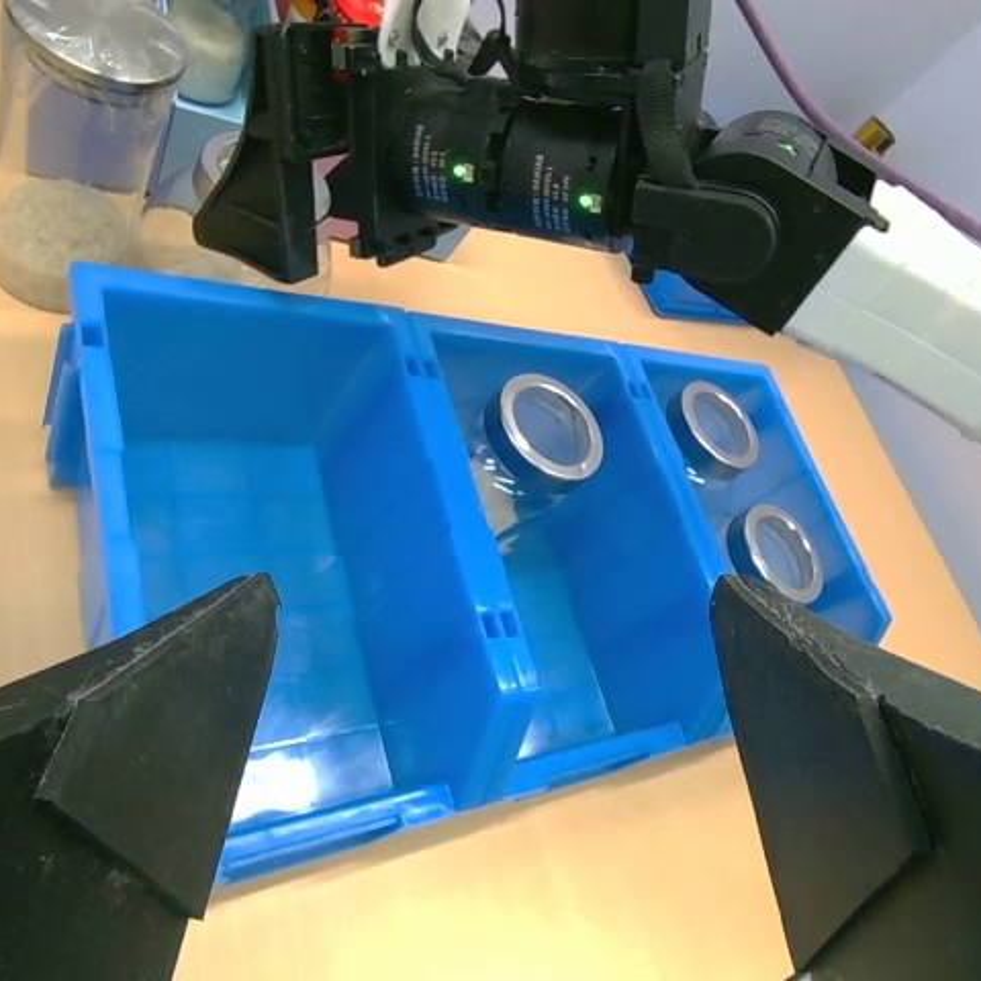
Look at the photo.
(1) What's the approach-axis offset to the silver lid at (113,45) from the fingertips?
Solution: 27.0 centimeters.
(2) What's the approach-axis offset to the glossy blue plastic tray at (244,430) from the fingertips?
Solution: 22.0 centimeters.
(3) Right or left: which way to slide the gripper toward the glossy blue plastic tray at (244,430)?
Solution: Left.
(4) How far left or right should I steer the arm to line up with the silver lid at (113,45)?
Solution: 16.3 centimeters left.
